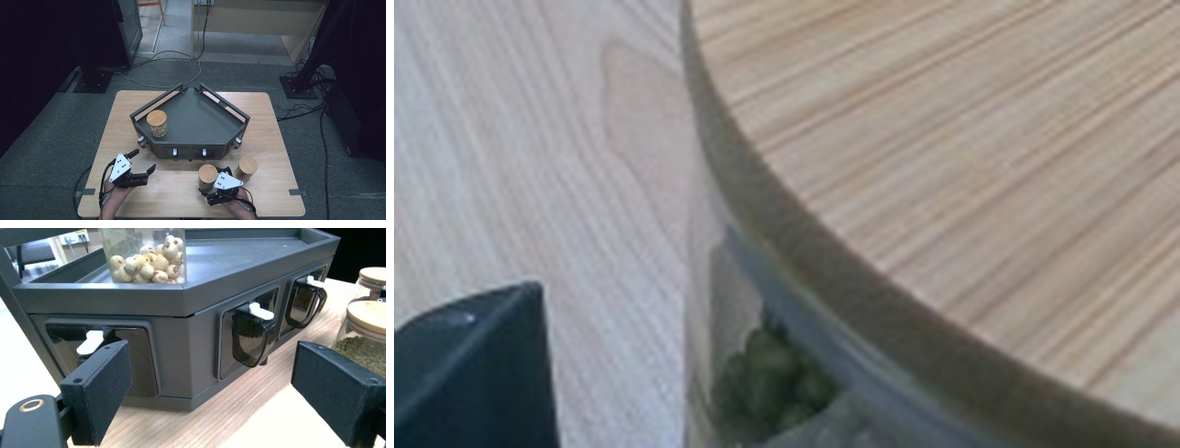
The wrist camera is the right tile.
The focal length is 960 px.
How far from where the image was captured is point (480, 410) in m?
0.074

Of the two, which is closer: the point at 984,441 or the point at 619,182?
the point at 984,441

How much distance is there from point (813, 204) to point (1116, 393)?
0.017 m

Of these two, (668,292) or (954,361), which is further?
(668,292)

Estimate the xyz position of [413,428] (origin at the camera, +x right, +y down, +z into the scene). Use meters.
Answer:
(-0.025, 0.014, 0.066)

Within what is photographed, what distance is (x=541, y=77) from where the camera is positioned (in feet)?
0.669

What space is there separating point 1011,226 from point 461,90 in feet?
0.561

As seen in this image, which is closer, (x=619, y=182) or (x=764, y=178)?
(x=764, y=178)

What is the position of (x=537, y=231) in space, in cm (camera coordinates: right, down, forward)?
(-4.3, 0.1, 17.1)

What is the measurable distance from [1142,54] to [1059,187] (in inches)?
0.64

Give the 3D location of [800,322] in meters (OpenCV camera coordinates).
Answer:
(0.001, 0.005, 0.046)

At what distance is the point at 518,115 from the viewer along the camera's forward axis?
19.4 centimetres

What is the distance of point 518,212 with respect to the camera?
0.174 metres

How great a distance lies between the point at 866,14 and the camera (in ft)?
0.198

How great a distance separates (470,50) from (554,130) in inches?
1.26

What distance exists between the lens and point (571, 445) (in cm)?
14.0

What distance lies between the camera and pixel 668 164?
18.7 centimetres

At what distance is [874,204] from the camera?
48mm

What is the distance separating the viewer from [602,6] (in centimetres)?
22.5

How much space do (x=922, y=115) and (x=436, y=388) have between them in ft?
0.128
